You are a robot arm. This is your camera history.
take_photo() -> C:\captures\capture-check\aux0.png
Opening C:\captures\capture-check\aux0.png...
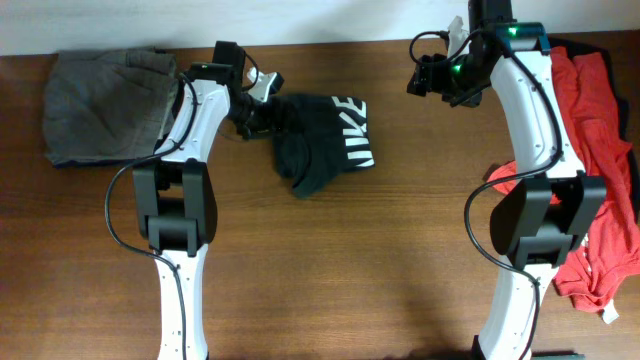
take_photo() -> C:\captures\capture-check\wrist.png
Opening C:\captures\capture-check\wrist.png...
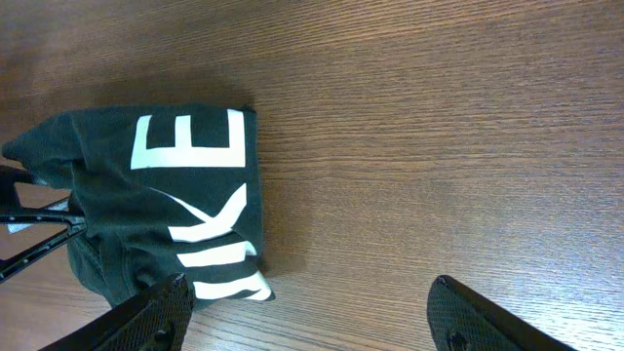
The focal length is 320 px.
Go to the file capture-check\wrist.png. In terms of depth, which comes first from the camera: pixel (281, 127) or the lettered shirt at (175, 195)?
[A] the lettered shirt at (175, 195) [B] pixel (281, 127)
[A] the lettered shirt at (175, 195)
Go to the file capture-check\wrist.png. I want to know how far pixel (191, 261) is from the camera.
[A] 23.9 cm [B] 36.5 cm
[A] 23.9 cm
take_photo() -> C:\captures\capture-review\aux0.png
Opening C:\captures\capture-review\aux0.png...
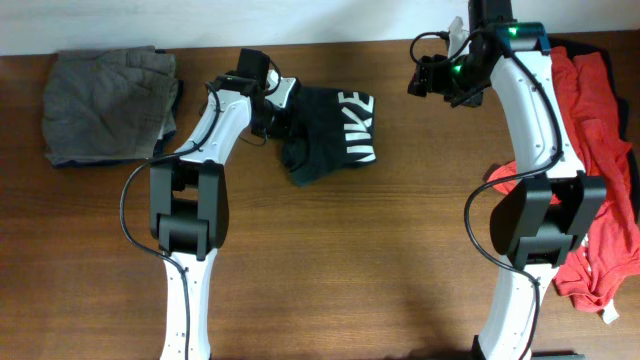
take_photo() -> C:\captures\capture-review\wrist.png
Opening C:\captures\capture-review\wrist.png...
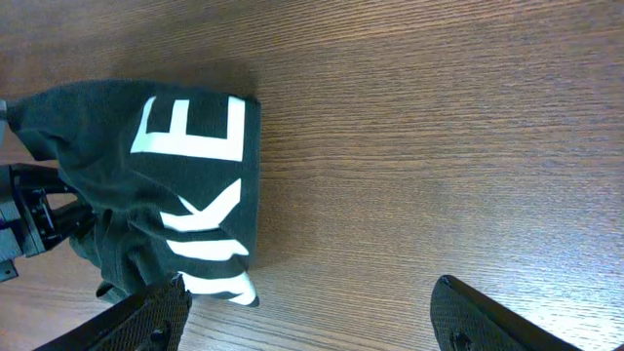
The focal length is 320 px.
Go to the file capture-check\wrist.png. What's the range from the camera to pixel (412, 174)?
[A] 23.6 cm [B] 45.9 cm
[A] 23.6 cm
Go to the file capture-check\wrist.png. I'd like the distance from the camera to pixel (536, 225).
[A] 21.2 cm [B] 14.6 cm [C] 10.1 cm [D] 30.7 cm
[A] 21.2 cm
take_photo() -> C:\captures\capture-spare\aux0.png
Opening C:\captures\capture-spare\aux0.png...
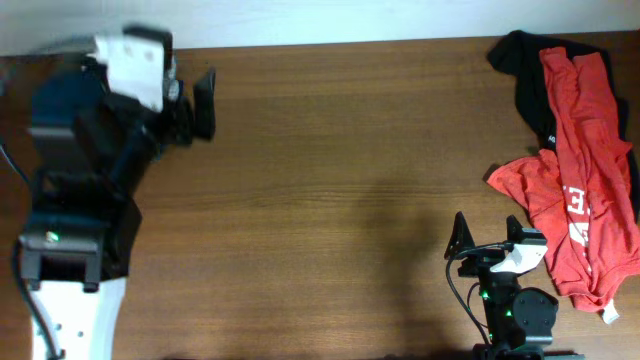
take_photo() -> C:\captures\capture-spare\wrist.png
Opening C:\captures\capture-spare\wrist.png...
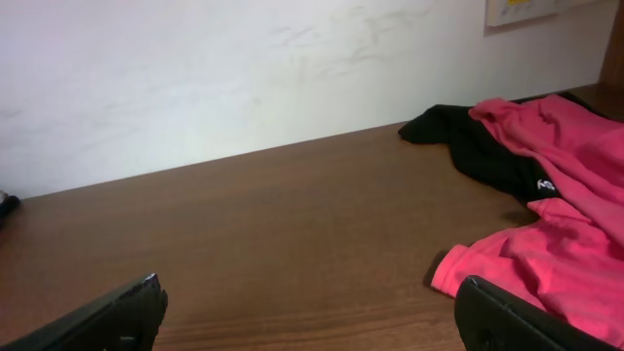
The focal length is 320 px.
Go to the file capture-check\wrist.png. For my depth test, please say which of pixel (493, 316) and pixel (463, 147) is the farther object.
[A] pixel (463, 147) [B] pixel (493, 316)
[A] pixel (463, 147)
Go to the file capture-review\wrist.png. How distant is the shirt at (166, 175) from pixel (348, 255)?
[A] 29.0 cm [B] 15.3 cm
[B] 15.3 cm
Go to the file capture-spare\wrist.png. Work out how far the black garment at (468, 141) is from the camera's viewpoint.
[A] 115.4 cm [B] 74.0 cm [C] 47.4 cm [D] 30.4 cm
[C] 47.4 cm
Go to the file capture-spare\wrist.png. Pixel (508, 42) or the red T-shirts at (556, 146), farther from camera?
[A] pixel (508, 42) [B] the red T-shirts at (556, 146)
[A] pixel (508, 42)
